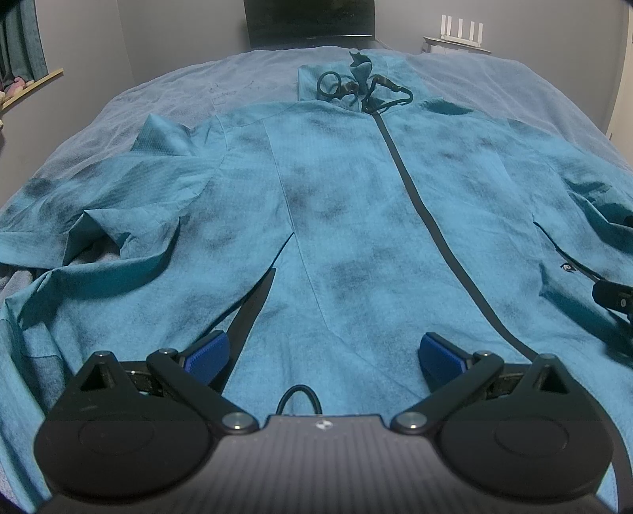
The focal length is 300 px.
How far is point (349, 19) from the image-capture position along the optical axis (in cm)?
126.1

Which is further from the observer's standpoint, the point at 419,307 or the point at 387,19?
the point at 387,19

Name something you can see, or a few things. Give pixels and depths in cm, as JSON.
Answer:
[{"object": "teal zip-front hooded jacket", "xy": [356, 206], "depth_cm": 27.9}]

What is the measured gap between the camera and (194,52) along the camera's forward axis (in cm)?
157.1

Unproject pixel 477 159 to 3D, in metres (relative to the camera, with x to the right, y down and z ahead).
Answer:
(0.186, -0.121, 0.306)

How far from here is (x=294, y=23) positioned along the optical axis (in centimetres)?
130.6

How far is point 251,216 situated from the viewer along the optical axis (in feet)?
0.932

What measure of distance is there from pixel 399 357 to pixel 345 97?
0.447 metres

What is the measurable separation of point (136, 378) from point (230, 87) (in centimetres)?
75.0

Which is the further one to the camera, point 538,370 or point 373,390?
point 373,390

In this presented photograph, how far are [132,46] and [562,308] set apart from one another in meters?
2.741

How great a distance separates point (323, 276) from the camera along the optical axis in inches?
8.77

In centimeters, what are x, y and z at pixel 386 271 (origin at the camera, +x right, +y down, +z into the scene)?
(4.8, 0.9, 22.0)

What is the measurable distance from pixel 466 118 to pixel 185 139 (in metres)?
0.429

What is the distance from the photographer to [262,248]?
250mm

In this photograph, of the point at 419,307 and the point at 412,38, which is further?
the point at 412,38

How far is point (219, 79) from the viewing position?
0.707m

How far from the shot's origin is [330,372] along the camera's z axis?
0.160 meters
